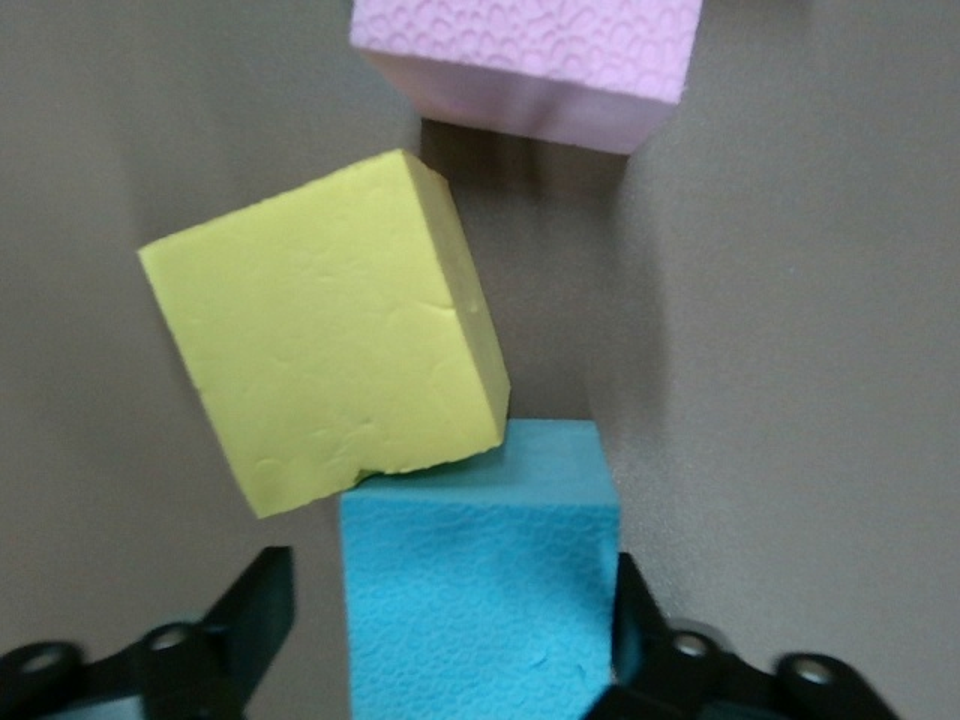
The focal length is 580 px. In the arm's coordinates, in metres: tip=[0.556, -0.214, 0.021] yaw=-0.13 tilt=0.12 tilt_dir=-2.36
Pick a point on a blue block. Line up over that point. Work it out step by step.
Blue block: pixel (482, 524)
Spot straight below the gripper: (448, 586)
Offset right in the image ≈ 0.013 m
Offset up in the image ≈ 0.036 m
Image right, in the arm's axes = (cos(yaw), sin(yaw)) = (cos(-0.13), sin(-0.13)) = (0.992, -0.130)
Image up, in the arm's axes = (-sin(yaw), cos(yaw)) = (0.130, 0.992)
Move = offset right × image right + offset up × image up = 0.013 × (0.992, -0.130) + 0.036 × (0.130, 0.992) = (0.018, 0.034) m
Target = tip + move = (0.556, -0.214) + (0.018, 0.034) = (0.574, -0.180) m
Distance to move = √(0.018² + 0.034²) = 0.038 m
Lined up before moving (within 0.02 m)? 0.038 ≥ 0.02, so no
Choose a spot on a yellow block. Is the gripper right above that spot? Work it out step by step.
Yellow block: pixel (330, 330)
Spot straight below the gripper: (448, 586)
Offset right in the image ≈ -0.017 m
Offset up in the image ≈ 0.076 m
Image right, in the arm's axes = (cos(yaw), sin(yaw)) = (cos(-0.13), sin(-0.13)) = (0.992, -0.130)
Image up, in the arm's axes = (-sin(yaw), cos(yaw)) = (0.130, 0.992)
Move = offset right × image right + offset up × image up = -0.017 × (0.992, -0.130) + 0.076 × (0.130, 0.992) = (-0.007, 0.078) m
Target = tip + move = (0.556, -0.214) + (-0.007, 0.078) = (0.549, -0.136) m
Distance to move = √((-0.007)² + 0.078²) = 0.078 m
Lined up (within 0.02 m)? 0.078 ≥ 0.02, so no
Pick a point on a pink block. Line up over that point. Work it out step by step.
Pink block: pixel (524, 69)
Spot straight below the gripper: (448, 586)
Offset right in the image ≈ 0.022 m
Offset up in the image ≈ 0.123 m
Image right, in the arm's axes = (cos(yaw), sin(yaw)) = (cos(-0.13), sin(-0.13)) = (0.992, -0.130)
Image up, in the arm's axes = (-sin(yaw), cos(yaw)) = (0.130, 0.992)
Move = offset right × image right + offset up × image up = 0.022 × (0.992, -0.130) + 0.123 × (0.130, 0.992) = (0.038, 0.119) m
Target = tip + move = (0.556, -0.214) + (0.038, 0.119) = (0.594, -0.095) m
Distance to move = √(0.038² + 0.119²) = 0.125 m
Lined up before moving (within 0.02 m)? 0.125 ≥ 0.02, so no
